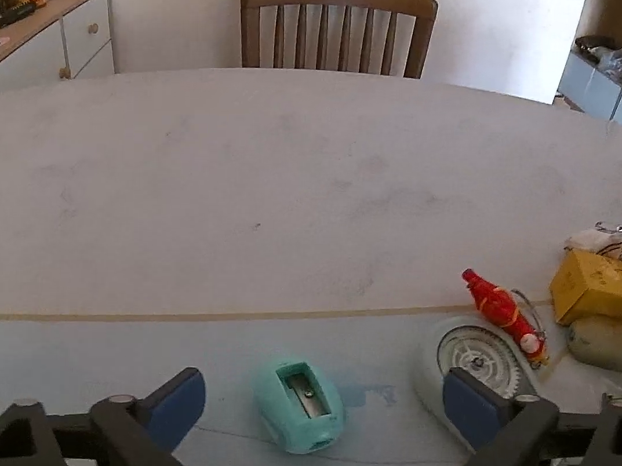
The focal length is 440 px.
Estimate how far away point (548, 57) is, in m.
1.059
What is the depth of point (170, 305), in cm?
19.5
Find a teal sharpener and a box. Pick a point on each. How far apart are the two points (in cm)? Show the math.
Teal sharpener: pixel (301, 406), depth ~ 14.8 cm
Box: pixel (588, 285), depth ~ 18.9 cm
Gap across the image ~ 14.6 cm
Depth gap = 18.9 - 14.8 = 4.1 cm
Distance = sqrt(gap across the image**2 + depth gap**2) = sqrt(14.6**2 + 4.1**2) = 15.2 cm
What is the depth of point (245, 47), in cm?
85.6
